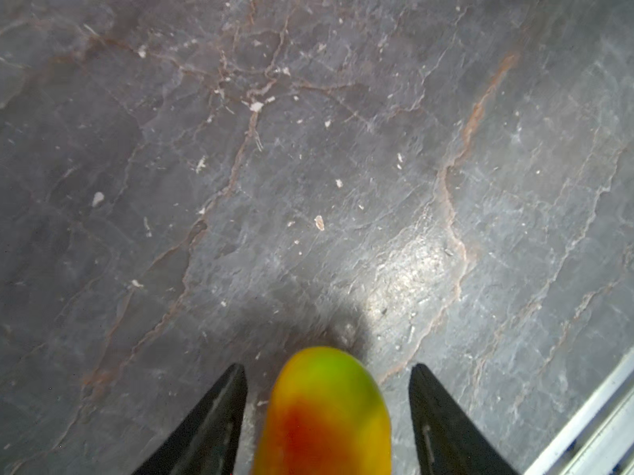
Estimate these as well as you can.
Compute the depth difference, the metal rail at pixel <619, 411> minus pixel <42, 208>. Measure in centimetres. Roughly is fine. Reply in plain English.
The metal rail at pixel <619, 411> sits 4 centimeters further back.
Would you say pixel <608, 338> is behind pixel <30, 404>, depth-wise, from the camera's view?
yep
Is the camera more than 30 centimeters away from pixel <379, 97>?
nope
